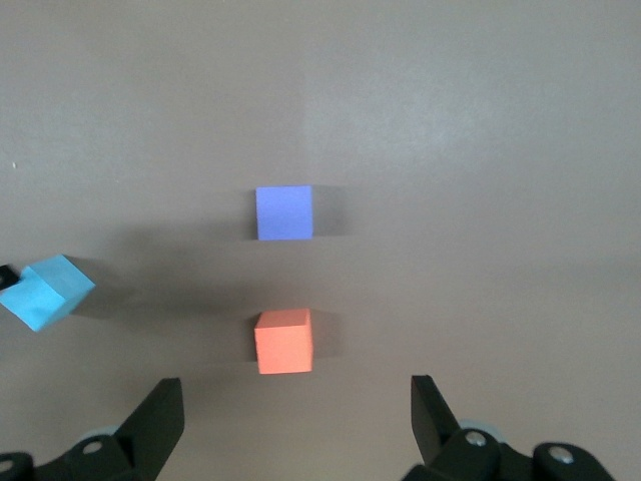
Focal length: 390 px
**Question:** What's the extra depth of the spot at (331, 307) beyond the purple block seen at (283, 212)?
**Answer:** 8.4 centimeters.

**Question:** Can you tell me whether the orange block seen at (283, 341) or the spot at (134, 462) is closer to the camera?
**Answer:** The spot at (134, 462).

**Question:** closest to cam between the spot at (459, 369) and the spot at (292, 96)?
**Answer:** The spot at (292, 96).

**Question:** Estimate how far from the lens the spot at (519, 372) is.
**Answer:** 53.4 centimeters.

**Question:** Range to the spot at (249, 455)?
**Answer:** 56.5 centimeters.

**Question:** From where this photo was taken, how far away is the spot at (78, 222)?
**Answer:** 49.5 centimeters.

